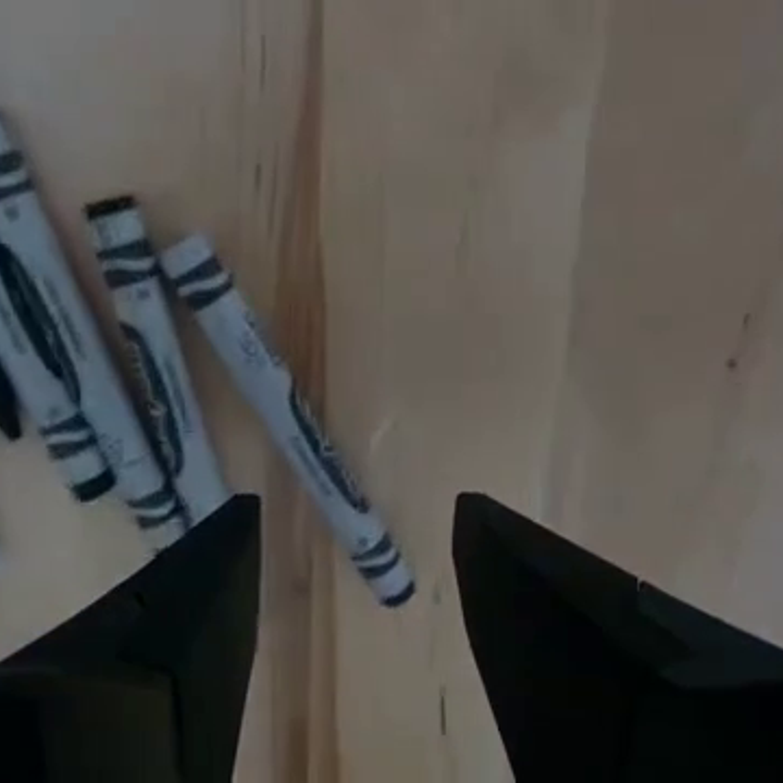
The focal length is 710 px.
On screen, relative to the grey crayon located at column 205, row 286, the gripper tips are lower.
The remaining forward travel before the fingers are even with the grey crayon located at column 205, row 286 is 0.7 in.
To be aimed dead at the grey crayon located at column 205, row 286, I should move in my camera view up.
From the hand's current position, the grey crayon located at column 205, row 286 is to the left.
